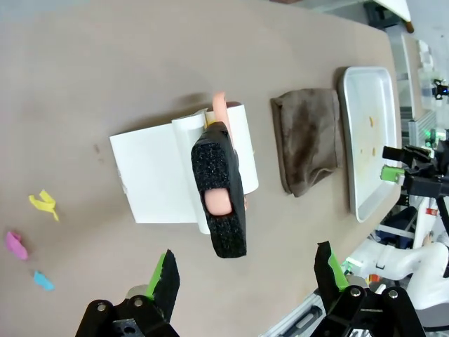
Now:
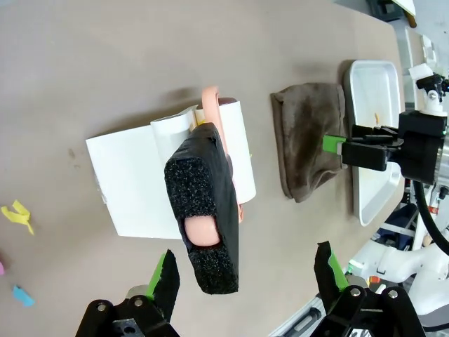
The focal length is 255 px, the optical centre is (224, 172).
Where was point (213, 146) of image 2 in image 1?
[226, 138]
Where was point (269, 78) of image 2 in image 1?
[269, 84]
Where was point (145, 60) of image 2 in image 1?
[161, 68]
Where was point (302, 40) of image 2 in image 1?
[299, 49]
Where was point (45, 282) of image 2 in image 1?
[66, 267]
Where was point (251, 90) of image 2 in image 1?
[253, 95]
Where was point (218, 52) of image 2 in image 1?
[224, 61]
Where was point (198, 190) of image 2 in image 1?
[216, 168]
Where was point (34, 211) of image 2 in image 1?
[59, 200]
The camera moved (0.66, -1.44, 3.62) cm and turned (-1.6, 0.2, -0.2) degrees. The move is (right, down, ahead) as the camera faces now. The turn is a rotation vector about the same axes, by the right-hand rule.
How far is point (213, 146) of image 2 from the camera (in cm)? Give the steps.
In image 1: (226, 138)
Lens distortion: small
With the camera's turn undone = (226, 138) rotated by (1.6, -0.2, 0.2) degrees = (225, 131)
Parallax in y = 131 - 146 = -15 px
Pixels from centre = 131 - 172 = -41 px
Depth = (focal length · move down - pixels from centre · move ahead) / parallax = (255 · (-1.44) - (-41) · 3.62) / (-15) = (-367.2 - (-148.42)) / (-15) = -218.78 / (-15) = 14.6 cm
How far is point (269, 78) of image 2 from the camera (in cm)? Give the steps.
In image 1: (269, 84)
Lens distortion: too large to triangulate
Estimated depth ≈ 32.6 cm
